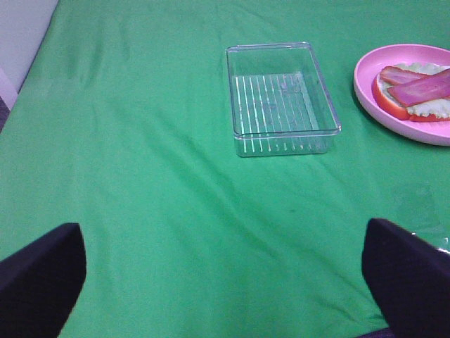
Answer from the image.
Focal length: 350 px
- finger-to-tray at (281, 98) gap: 17.2 inches.
